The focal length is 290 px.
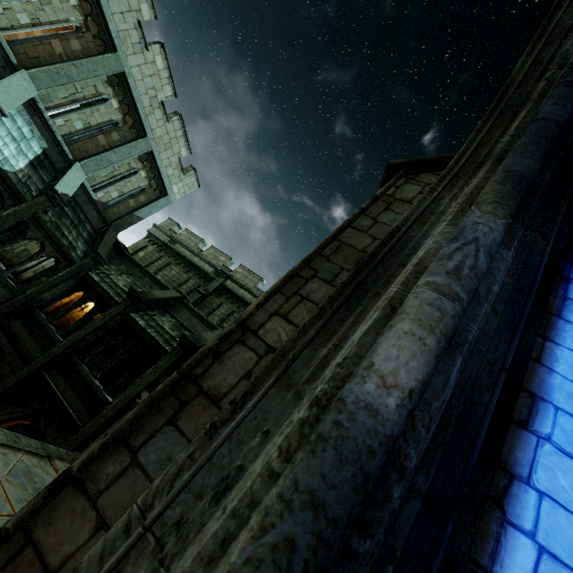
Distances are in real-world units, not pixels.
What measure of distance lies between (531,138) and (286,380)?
5.92 feet

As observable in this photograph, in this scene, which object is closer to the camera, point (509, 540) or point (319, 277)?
point (509, 540)

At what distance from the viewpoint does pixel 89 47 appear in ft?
35.4

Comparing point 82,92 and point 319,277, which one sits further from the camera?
point 82,92

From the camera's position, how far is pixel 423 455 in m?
0.69

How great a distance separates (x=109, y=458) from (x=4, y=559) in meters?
0.68

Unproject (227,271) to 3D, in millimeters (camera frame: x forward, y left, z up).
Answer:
(19297, 3950, 995)

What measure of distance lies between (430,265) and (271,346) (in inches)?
73.4

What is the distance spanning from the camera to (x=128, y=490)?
1.96 metres

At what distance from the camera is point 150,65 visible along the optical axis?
1245cm

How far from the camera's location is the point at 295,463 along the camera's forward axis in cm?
62

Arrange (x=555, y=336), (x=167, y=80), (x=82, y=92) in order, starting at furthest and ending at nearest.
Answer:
1. (x=167, y=80)
2. (x=82, y=92)
3. (x=555, y=336)

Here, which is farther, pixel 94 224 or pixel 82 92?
pixel 94 224

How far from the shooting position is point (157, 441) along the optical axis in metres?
2.15

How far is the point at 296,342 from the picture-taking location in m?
1.02

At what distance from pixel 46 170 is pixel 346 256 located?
13.4m

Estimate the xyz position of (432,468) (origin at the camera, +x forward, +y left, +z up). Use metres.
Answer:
(0.70, -0.36, -0.44)

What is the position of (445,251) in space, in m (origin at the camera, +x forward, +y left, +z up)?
(1.04, -0.58, 0.13)

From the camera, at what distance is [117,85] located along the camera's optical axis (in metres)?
12.0

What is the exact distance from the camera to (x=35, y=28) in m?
9.49

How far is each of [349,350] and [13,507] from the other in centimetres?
364

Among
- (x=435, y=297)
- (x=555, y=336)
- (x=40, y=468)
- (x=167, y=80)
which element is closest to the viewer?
(x=435, y=297)

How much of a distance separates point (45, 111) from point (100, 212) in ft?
14.4
